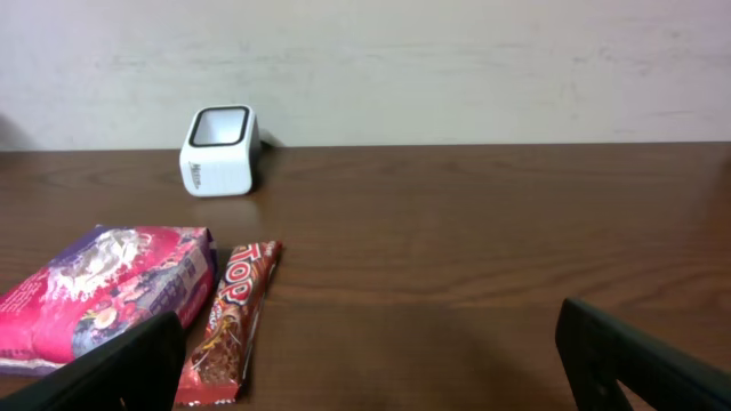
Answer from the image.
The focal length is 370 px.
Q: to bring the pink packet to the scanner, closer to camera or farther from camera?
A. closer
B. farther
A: B
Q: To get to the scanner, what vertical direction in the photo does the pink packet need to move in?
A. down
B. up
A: B
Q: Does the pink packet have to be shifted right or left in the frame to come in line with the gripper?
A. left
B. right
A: B
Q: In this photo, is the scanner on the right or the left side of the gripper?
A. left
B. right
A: A
